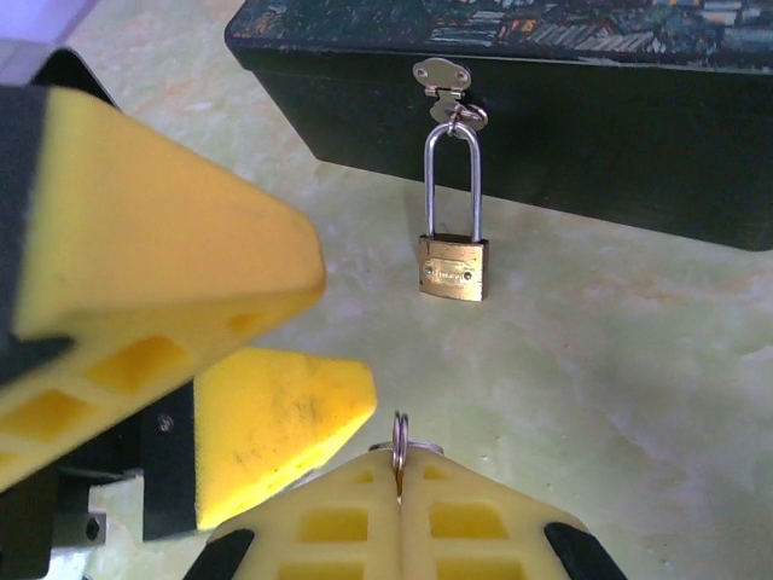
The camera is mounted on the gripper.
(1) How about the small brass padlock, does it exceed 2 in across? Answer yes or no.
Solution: No
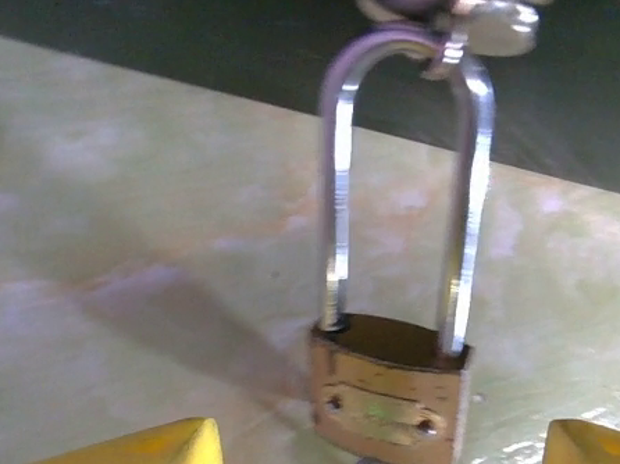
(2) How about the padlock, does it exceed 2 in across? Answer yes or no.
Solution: No
